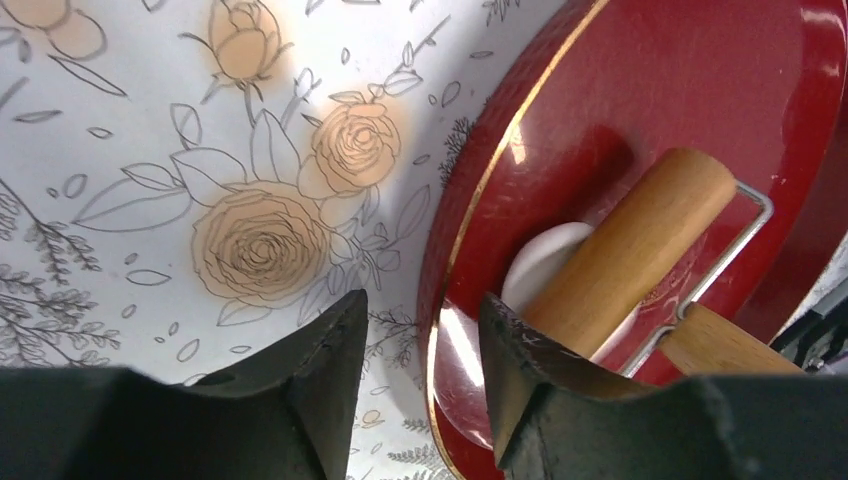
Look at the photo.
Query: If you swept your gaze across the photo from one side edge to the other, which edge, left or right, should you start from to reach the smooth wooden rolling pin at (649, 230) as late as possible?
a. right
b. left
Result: b
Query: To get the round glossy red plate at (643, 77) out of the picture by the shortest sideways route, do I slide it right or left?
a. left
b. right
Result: b
